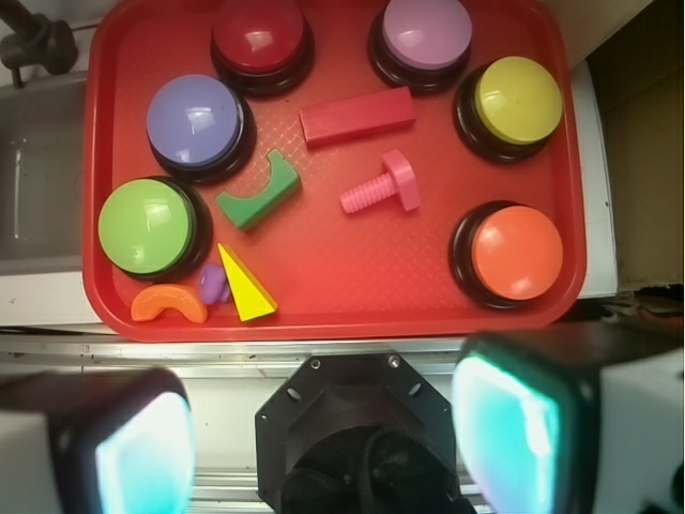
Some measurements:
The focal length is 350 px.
<question>How far from the camera would you say the orange button near (516,254) is?</question>
<answer>Somewhere near 259 mm.</answer>
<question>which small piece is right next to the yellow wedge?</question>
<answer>The small purple piece is right next to the yellow wedge.</answer>
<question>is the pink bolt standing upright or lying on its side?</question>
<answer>The pink bolt is lying on its side.</answer>
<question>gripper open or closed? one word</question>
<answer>Open</answer>
<question>how far between the orange button near (516,254) and the red button near (259,35)</question>
<answer>It's about 258 mm.</answer>
<question>Work out how far the surface at (278,140) is from the yellow button near (519,99).</question>
<answer>That's roughly 191 mm.</answer>
